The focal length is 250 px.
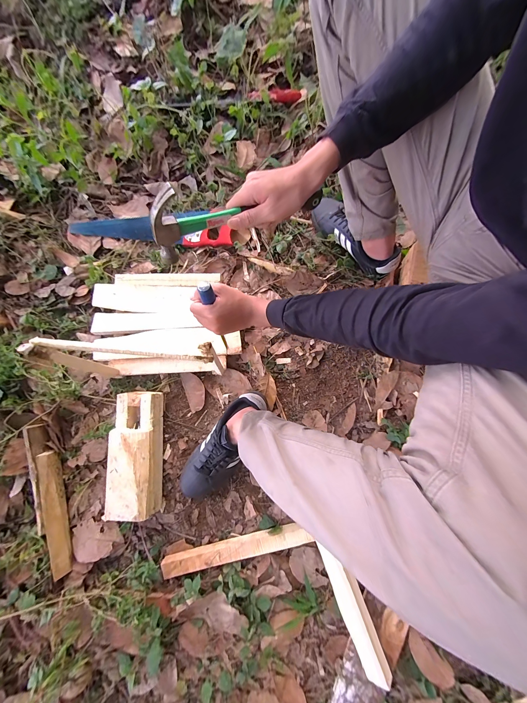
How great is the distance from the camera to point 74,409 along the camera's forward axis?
1.967 ft

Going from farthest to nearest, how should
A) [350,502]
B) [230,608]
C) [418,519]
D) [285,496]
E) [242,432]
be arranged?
1. [230,608]
2. [242,432]
3. [285,496]
4. [350,502]
5. [418,519]

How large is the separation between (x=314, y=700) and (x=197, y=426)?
1.940 feet

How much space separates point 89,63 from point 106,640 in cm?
158.2

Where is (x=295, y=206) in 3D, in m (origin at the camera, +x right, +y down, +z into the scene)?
(0.045, -0.200, 0.339)

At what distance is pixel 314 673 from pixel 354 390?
58.7cm

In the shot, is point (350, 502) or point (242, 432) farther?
point (242, 432)

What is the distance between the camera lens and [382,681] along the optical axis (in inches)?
18.53

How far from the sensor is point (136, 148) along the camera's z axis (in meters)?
0.653

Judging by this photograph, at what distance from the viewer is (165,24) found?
755 mm

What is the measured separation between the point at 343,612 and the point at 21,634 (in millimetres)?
656

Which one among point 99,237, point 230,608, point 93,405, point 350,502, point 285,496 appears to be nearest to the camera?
point 350,502

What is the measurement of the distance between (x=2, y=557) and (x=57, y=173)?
0.997 m

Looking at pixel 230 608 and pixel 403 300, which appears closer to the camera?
pixel 403 300

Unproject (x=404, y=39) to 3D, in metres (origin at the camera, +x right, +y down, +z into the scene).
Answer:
(0.158, -0.350, 0.276)

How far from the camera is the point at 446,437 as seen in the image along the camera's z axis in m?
0.207

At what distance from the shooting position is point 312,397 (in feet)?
2.018

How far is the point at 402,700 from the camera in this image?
1.541 ft

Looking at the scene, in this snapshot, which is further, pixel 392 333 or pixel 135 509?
pixel 135 509

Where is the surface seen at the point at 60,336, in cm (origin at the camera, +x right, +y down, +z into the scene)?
(-50.4, -3.8, 61.0)

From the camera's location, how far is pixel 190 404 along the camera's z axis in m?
0.609

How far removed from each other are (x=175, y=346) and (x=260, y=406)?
0.254 metres

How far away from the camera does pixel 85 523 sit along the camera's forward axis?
0.561 meters
